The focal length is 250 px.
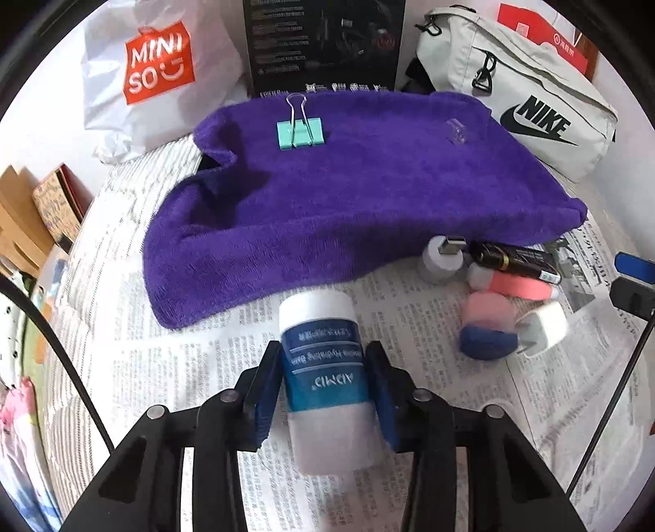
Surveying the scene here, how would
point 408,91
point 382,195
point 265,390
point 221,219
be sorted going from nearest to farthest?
point 265,390
point 221,219
point 382,195
point 408,91

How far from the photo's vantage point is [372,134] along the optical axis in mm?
223

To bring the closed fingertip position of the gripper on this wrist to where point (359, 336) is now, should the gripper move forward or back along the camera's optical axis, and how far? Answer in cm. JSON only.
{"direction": "back", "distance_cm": 2.8}

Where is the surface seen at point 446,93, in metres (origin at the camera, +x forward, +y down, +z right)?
(0.239, -0.262, 0.168)

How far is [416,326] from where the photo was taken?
132mm

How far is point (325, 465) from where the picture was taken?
7.4 centimetres

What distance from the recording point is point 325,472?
0.241 feet

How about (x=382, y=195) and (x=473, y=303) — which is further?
(x=382, y=195)

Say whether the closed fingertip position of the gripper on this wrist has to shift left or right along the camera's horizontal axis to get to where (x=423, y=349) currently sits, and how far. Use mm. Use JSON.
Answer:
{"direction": "right", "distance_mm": 54}

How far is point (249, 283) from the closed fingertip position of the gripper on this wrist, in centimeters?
5.3

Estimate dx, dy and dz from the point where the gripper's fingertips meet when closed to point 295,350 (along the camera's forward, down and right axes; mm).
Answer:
(-37, -10, -10)

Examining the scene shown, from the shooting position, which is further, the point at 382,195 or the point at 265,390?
the point at 382,195

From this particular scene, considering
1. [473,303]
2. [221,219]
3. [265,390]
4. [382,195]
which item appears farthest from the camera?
[382,195]

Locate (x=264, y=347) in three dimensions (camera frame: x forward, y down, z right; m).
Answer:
(0.127, 0.033, -0.031)

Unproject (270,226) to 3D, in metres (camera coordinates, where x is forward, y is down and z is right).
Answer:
(0.118, -0.028, -0.026)

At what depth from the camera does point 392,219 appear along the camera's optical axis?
12.1 cm

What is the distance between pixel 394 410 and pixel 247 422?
45 millimetres

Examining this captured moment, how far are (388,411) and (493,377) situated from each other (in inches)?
3.49

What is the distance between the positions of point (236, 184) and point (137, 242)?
9.8 cm

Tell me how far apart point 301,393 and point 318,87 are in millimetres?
372

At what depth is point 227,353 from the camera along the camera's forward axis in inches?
4.92

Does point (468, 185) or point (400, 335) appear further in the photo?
point (468, 185)

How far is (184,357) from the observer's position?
12.3 cm

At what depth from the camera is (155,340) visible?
0.126 meters

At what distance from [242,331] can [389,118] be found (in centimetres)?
27.2

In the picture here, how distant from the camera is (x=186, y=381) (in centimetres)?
11.6

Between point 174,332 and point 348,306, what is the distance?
104 millimetres
